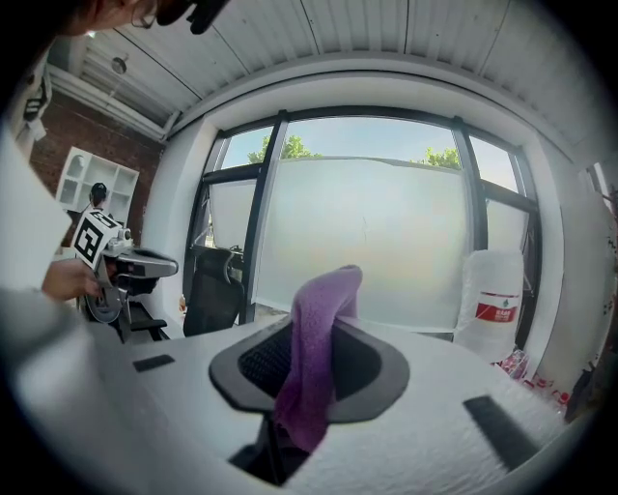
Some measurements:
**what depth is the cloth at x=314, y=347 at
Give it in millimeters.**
Close to 81 mm.

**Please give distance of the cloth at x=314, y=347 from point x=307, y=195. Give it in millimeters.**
Around 1158 mm.

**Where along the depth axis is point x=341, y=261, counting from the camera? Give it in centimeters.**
The depth is 103.3 cm.

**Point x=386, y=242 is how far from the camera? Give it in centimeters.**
About 96.1 cm.

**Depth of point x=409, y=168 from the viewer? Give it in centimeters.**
Its depth is about 94.8 cm.

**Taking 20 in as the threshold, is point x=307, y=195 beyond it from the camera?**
Yes.

